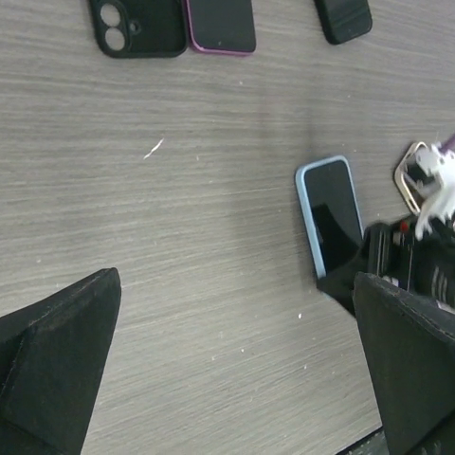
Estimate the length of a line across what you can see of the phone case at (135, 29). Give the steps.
True span ≈ 7.7 cm
Edge pixels: (94, 29), (186, 29)
Span in pixels = 186 - 94 = 92 px
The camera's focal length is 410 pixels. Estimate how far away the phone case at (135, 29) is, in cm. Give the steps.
Depth = focal length * true span / span in pixels = 410 * 7.7 / 92 = 34.3 cm
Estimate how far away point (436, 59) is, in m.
0.58
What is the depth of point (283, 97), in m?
0.43
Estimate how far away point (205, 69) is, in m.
0.37
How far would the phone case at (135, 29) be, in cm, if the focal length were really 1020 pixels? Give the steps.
Depth = focal length * true span / span in pixels = 1020 * 7.7 / 92 = 85.4 cm
